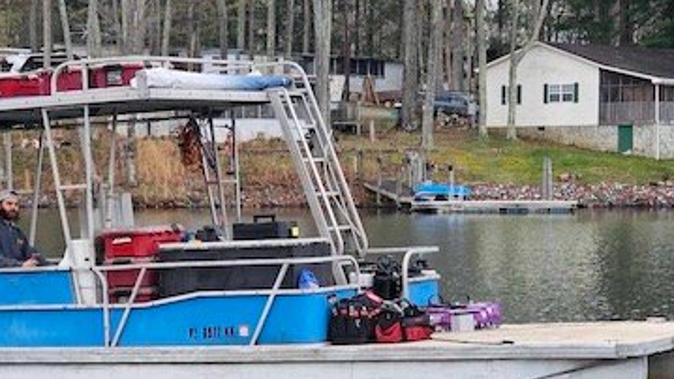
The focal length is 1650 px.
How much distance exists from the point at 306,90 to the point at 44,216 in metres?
34.9

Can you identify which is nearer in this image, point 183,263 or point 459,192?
point 183,263

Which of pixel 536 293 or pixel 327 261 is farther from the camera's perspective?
pixel 536 293

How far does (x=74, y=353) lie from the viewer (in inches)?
752

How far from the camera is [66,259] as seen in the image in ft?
63.0

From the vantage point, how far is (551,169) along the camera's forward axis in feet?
206

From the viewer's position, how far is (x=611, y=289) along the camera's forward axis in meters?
32.7

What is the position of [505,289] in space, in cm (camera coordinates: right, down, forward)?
(331, 197, 3252)

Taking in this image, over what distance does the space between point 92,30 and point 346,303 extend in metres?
45.7

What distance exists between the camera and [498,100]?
79.5 meters

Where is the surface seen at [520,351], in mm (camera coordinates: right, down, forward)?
(1896, 1676, 17131)

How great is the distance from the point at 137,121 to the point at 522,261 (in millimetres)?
19228

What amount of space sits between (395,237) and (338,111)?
2979 cm

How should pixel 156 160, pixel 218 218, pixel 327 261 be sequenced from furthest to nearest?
pixel 156 160, pixel 218 218, pixel 327 261

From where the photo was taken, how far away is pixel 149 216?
179 feet

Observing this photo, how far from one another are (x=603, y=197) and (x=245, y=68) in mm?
44307

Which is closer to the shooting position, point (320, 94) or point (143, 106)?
point (143, 106)

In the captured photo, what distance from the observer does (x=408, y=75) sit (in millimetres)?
72927

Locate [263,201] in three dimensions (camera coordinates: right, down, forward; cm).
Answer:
(-268, 45, 6038)

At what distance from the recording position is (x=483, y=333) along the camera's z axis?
18982 millimetres

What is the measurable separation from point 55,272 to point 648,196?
46.7 metres

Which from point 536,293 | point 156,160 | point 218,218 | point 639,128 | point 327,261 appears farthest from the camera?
point 639,128

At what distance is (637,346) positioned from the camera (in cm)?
1675
